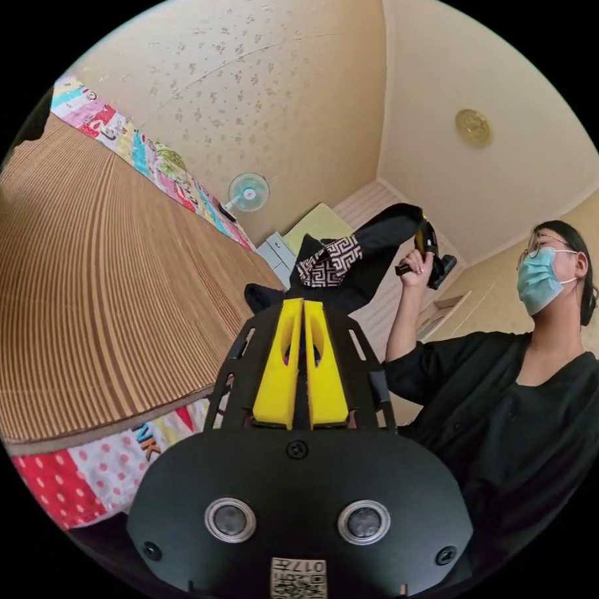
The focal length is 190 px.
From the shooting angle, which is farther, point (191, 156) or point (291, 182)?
point (291, 182)

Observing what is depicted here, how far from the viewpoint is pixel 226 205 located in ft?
4.949

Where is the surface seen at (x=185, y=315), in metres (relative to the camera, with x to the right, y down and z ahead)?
(-0.216, 0.030, 0.316)

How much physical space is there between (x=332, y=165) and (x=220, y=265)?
2.228 metres

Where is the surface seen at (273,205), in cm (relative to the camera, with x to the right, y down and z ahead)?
(-31.6, -113.0, 209.0)

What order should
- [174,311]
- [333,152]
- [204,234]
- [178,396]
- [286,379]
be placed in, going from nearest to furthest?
[286,379], [178,396], [174,311], [204,234], [333,152]

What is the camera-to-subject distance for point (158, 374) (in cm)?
18.5

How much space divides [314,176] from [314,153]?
1.130ft

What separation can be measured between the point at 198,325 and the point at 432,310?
2.955 meters

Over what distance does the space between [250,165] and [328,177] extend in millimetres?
1192

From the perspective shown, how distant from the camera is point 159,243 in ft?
1.249

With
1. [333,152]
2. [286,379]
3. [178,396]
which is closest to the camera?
[286,379]

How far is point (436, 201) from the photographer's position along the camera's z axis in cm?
214.2

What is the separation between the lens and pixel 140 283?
25.3 cm

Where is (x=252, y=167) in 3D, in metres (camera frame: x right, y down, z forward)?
(-0.448, -1.239, 1.478)

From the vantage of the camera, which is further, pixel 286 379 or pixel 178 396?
pixel 178 396

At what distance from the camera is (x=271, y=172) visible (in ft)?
5.442

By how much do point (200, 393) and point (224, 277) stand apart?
1.516 feet

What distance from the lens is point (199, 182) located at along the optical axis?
1265mm

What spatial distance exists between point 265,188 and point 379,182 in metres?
2.594

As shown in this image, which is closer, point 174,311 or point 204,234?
point 174,311

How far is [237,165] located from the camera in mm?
1364

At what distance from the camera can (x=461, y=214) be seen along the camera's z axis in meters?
1.862
